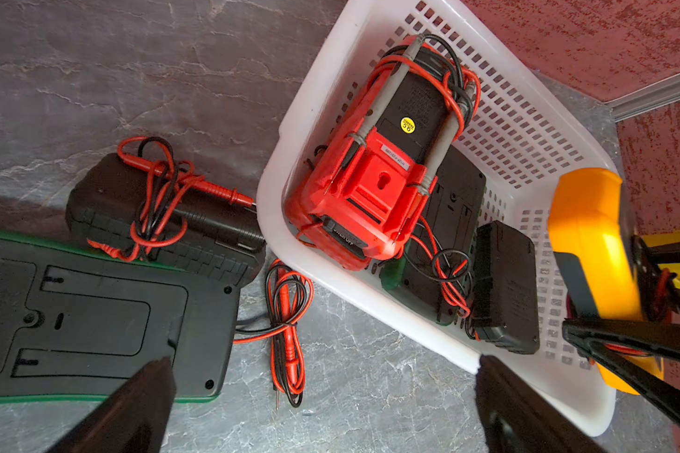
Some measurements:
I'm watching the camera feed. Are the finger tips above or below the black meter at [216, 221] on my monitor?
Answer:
In the 2D image, the finger tips are below the black meter at [216, 221].
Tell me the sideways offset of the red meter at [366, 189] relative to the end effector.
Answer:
My estimate is 3.0 cm right.
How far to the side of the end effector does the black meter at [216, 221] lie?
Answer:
6.7 cm left, more or less.
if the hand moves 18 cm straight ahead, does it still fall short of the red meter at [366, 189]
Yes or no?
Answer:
no
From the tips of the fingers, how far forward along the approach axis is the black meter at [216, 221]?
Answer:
10.7 cm.
